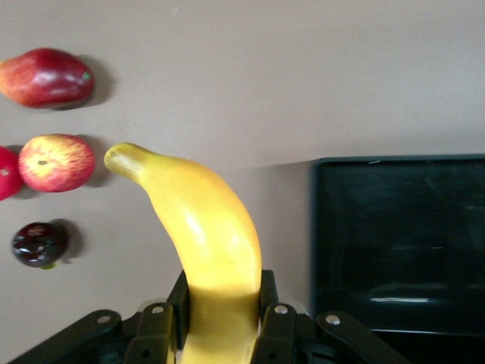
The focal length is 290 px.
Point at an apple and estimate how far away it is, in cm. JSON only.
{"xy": [56, 162], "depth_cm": 33.0}
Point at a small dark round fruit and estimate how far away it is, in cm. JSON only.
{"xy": [39, 243], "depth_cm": 36.6}
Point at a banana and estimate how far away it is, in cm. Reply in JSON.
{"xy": [206, 220], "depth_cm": 13.5}
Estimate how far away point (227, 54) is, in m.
0.346
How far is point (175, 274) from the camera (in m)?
0.402
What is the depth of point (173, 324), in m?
0.112
